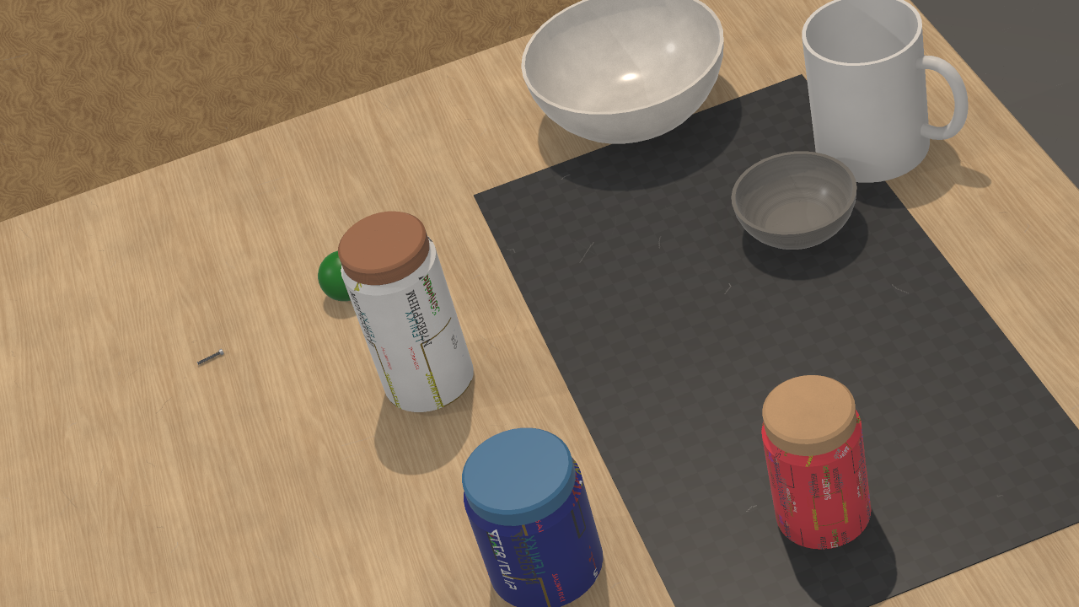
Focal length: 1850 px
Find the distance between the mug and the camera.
The range from the camera to the mug is 1.36 metres.
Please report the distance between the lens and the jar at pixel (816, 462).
The depth of the jar at pixel (816, 462) is 1.12 metres.
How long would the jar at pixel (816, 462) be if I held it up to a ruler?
The estimated length of the jar at pixel (816, 462) is 0.11 metres.
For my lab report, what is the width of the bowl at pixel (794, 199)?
To fit around the bowl at pixel (794, 199), the fingers should spread 0.09 metres.
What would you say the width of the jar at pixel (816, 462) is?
The real-world width of the jar at pixel (816, 462) is close to 0.06 metres.
